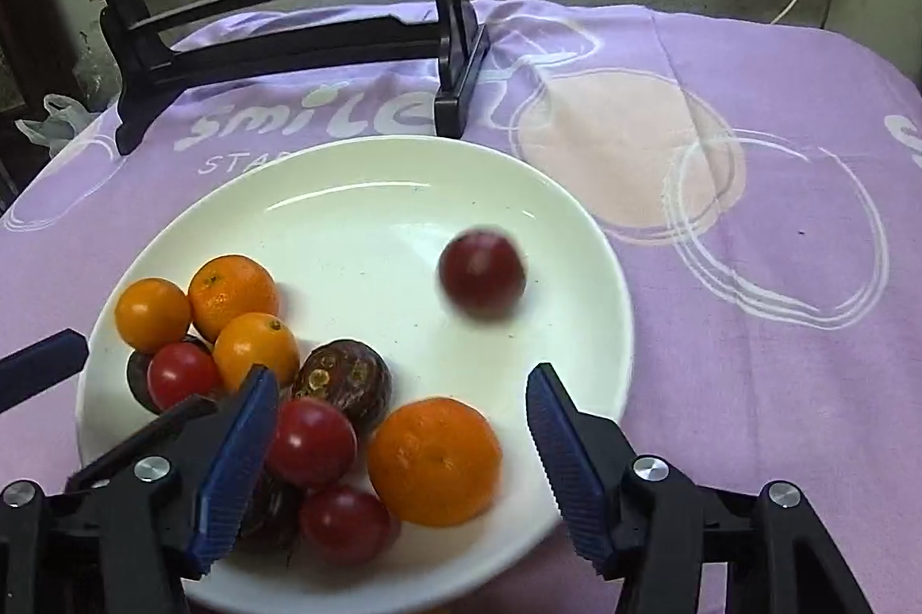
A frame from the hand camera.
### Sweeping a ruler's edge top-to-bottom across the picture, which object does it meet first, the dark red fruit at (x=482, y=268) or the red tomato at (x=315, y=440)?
The dark red fruit

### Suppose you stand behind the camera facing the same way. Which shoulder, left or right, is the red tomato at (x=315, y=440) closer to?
Left

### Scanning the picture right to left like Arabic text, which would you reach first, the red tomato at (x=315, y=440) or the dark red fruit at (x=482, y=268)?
The dark red fruit

